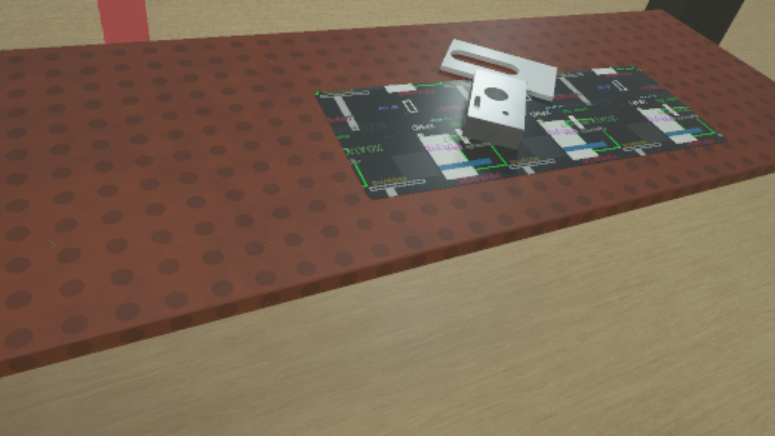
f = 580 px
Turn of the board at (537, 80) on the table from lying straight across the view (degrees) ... 16°
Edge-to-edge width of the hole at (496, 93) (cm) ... 4.1cm
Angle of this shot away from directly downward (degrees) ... 46°
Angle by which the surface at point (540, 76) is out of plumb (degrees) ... 90°
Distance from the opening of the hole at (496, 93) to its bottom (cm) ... 2.0cm
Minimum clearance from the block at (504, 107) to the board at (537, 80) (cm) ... 2.8cm
